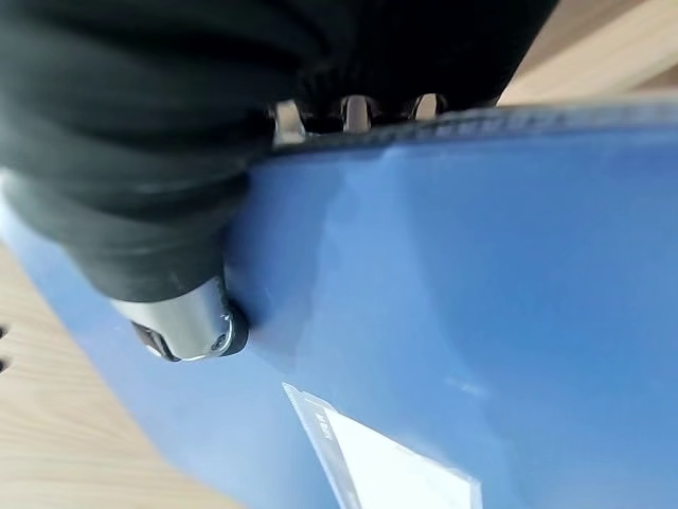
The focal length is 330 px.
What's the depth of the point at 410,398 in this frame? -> 7.8 cm
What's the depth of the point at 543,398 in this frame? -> 6.0 cm
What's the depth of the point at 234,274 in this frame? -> 9.1 cm
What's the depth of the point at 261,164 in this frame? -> 6.1 cm
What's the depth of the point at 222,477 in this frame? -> 19.2 cm
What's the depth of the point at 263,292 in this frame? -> 8.6 cm
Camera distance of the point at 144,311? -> 7.9 cm
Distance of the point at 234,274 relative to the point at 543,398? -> 7.5 cm
